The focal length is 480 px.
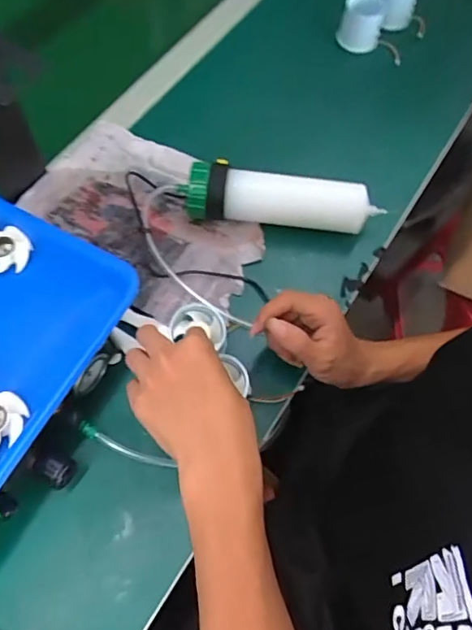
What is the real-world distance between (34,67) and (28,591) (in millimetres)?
932

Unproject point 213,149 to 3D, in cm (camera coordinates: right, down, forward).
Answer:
(-3.3, -24.0, 69.5)

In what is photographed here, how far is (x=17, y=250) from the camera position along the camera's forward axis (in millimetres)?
445

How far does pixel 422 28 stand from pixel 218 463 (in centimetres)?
69.6

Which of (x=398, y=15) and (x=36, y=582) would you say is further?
(x=398, y=15)

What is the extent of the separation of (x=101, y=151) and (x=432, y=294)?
3.275 feet

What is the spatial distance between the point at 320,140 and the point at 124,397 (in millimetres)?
533

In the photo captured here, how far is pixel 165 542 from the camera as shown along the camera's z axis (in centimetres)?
42.4

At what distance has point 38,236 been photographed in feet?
1.49

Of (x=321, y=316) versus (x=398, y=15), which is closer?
(x=321, y=316)

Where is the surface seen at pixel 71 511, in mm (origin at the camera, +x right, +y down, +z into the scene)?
(-146, 174, 430)

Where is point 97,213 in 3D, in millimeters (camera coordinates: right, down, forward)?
(-159, -117, 550)

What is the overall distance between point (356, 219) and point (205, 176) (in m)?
0.17

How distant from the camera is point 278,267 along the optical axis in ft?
1.76

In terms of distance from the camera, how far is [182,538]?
0.42 metres

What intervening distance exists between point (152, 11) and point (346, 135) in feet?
1.98

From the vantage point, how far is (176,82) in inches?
25.41

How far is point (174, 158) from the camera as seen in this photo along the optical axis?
588mm

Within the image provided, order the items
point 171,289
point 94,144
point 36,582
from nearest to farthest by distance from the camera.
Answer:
1. point 36,582
2. point 171,289
3. point 94,144

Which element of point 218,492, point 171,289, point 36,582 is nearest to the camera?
point 218,492

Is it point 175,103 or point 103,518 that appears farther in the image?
point 175,103

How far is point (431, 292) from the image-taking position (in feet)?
4.24

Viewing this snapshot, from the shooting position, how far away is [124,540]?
426 millimetres
